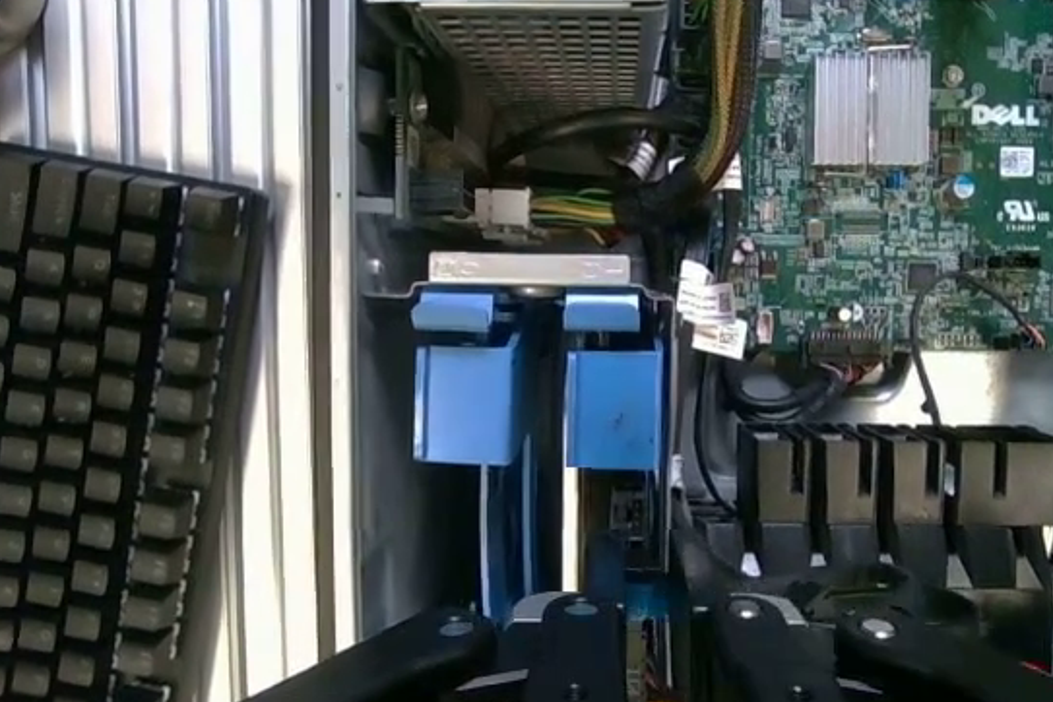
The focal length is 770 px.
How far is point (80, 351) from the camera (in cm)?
30.2
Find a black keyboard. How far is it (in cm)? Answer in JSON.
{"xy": [115, 274], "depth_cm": 29.9}
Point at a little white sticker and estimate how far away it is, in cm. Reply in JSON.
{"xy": [714, 340], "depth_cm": 24.5}
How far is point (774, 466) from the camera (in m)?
0.23
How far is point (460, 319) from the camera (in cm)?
16.7
